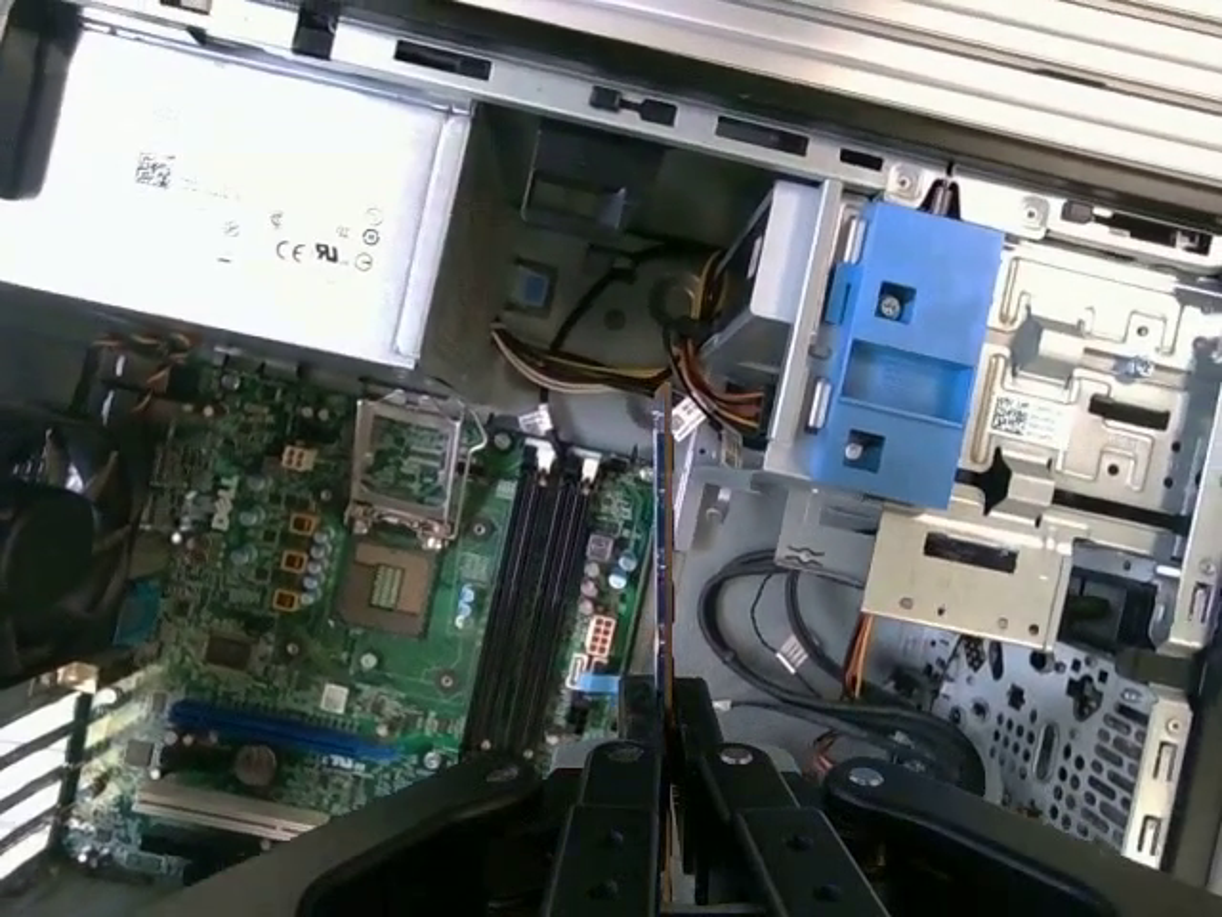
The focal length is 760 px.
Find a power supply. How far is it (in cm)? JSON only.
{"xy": [210, 191], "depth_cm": 21.6}
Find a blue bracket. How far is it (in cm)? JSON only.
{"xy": [909, 354], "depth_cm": 21.5}
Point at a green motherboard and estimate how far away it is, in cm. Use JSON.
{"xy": [249, 631], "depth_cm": 35.0}
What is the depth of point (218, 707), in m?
0.35
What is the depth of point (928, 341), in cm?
21.3
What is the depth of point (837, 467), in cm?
21.2
